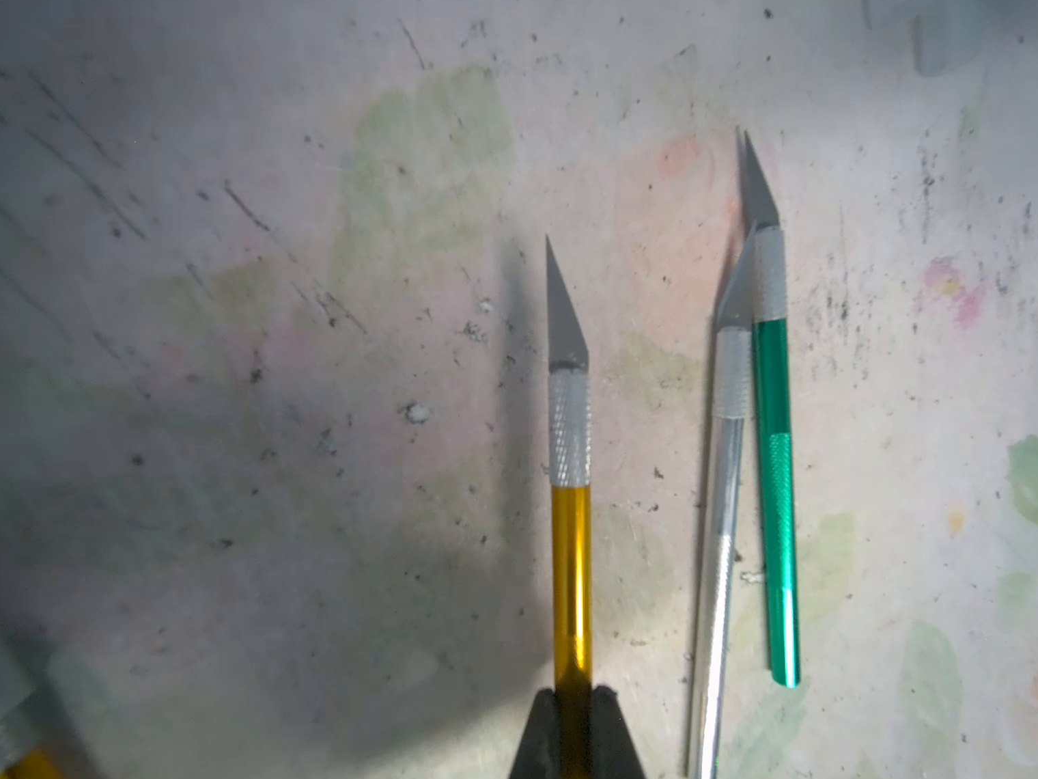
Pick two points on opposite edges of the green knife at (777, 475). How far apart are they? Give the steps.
Real size ~ 12.5 cm
Edges: (760, 165), (790, 687)
Apparent size = sqrt((790 - 760)**2 + (687 - 165)**2) = 523 px
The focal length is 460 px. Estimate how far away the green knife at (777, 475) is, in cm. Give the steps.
Depth = focal length * real size / apparent size = 460 * 12.5 / 523 = 11.0 cm
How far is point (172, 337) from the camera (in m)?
0.077
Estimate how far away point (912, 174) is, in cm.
12.8
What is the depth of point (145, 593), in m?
0.080
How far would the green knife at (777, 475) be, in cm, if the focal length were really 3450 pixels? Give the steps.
Depth = focal length * real size / apparent size = 3450 * 12.5 / 523 = 82.5 cm
